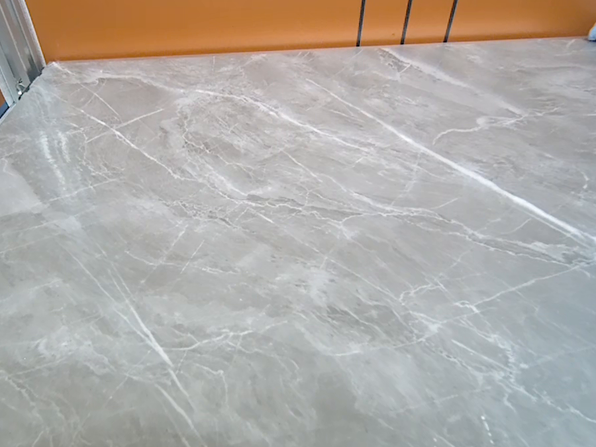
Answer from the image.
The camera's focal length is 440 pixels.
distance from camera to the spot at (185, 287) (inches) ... 8.7
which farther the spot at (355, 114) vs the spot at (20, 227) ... spot at (355, 114)
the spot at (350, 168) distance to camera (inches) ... 11.4
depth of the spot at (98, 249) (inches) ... 9.3
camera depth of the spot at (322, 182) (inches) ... 11.0
